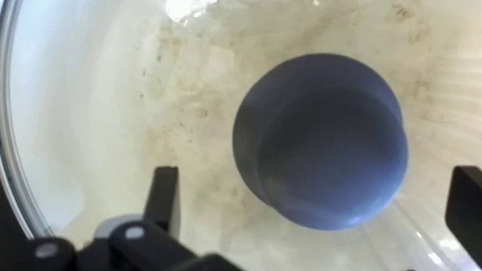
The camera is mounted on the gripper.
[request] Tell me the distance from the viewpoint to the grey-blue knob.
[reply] roughly 16.8 cm
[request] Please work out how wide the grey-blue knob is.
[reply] roughly 6.2 cm
